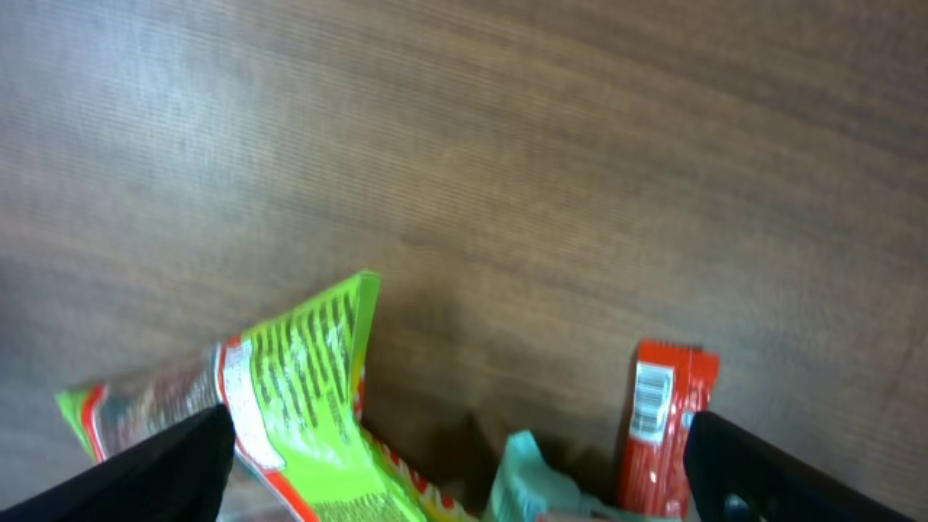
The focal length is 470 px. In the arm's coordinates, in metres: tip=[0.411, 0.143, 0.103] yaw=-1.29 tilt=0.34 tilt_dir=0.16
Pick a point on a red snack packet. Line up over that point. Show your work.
Red snack packet: pixel (674, 370)
Spot straight below the gripper: (449, 317)
Error right in the image ≈ 0.099 m
Error up in the image ≈ -0.022 m
Image right, in the arm's axes = (cos(yaw), sin(yaw)) = (cos(-1.29), sin(-1.29)) = (0.277, -0.961)
Image up, in the arm's axes = (-sin(yaw), cos(yaw)) = (0.961, 0.277)
Move = error right × image right + error up × image up = 0.099 × (0.277, -0.961) + (-0.022) × (0.961, 0.277) = (0.006, -0.101) m
Goal = tip + move = (0.411, 0.143) + (0.006, -0.101) = (0.417, 0.042) m
Length of the move = √(0.006² + (-0.101)²) = 0.101 m
Lined up already (within 0.02 m)? 0.101 ≥ 0.02, so no
